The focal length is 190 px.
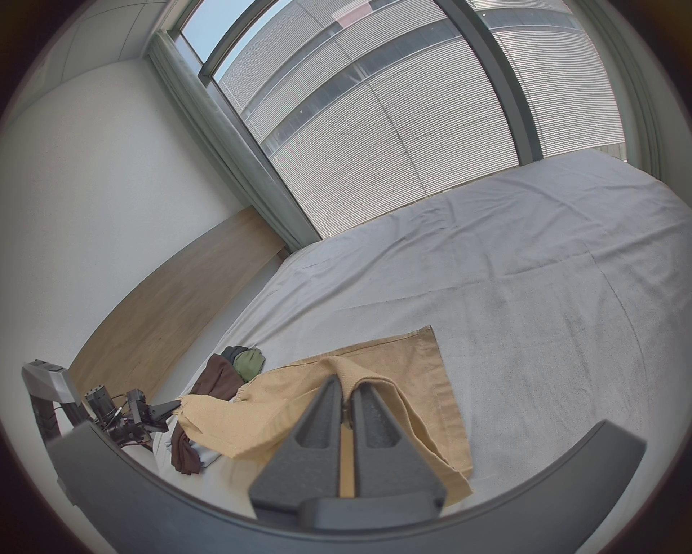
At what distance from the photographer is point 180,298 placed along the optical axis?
2.440 ft

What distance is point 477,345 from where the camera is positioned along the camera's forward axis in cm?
23.1

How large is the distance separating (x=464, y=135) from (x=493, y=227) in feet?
2.188

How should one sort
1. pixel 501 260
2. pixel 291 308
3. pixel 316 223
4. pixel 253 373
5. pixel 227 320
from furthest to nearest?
pixel 316 223
pixel 227 320
pixel 291 308
pixel 253 373
pixel 501 260

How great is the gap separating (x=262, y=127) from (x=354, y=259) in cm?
115.1

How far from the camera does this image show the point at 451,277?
0.365m

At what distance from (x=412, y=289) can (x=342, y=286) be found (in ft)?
0.783

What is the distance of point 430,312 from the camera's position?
33.2 centimetres

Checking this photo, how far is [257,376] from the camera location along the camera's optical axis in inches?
16.05

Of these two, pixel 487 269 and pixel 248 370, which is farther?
pixel 248 370

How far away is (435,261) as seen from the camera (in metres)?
0.435

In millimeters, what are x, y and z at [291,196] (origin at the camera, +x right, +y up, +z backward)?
(-376, 561, -1210)

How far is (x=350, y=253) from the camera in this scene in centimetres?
77.4

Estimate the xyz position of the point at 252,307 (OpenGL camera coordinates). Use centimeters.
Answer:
(-48.9, -15.8, -91.5)

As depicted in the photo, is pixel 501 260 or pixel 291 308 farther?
pixel 291 308

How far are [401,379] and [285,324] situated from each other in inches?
17.44

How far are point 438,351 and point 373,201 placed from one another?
0.982m

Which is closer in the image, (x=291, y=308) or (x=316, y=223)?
(x=291, y=308)

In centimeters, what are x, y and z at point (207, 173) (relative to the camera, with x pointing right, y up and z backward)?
(-97.7, 73.1, -102.9)

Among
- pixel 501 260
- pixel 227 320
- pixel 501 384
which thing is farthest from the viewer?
pixel 227 320

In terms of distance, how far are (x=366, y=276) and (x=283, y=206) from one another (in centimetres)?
87.7

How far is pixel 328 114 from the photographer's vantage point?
0.835m

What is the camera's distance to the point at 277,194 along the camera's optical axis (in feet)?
3.616
